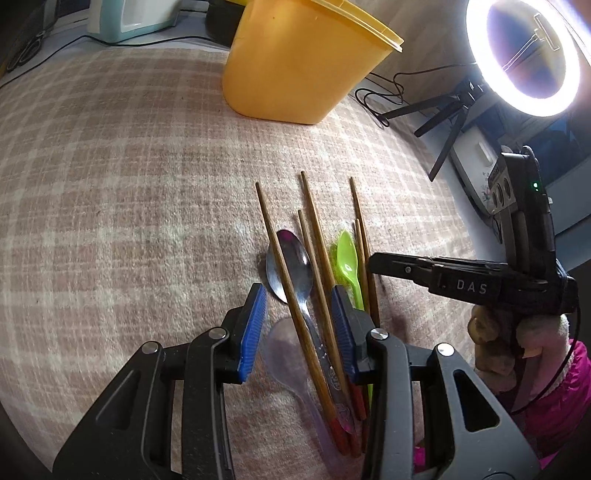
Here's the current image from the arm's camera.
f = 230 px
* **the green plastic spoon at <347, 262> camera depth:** 18.1 cm
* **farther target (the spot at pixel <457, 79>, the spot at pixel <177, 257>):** the spot at pixel <457, 79>
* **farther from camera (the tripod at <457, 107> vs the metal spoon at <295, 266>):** the tripod
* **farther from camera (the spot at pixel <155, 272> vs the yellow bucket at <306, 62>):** the yellow bucket at <306, 62>
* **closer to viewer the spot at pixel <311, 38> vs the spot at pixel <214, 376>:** the spot at pixel <214, 376>
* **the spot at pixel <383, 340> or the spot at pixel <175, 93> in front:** the spot at pixel <383, 340>
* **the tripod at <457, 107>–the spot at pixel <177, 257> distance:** 45.9 cm
